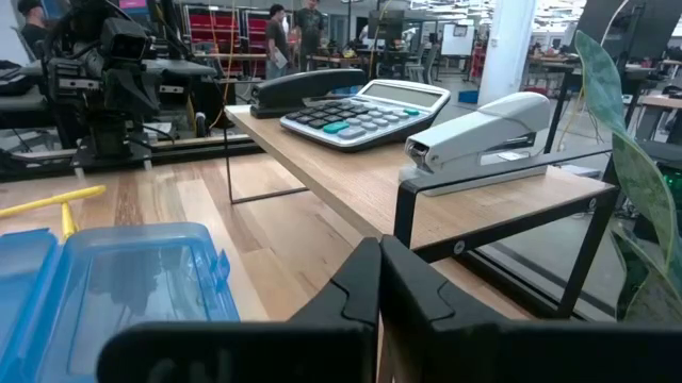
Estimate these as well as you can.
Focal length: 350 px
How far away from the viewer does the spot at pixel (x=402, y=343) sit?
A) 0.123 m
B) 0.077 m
B) 0.077 m

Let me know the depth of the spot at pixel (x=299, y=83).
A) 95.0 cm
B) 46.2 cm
B) 46.2 cm

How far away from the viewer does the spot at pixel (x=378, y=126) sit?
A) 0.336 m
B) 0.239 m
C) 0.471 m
A) 0.336 m

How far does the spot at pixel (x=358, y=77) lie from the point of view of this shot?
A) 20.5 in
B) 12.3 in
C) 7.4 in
A) 20.5 in

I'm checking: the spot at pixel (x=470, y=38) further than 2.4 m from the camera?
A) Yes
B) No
A) Yes

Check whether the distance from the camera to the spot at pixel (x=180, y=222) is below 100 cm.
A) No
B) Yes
B) Yes

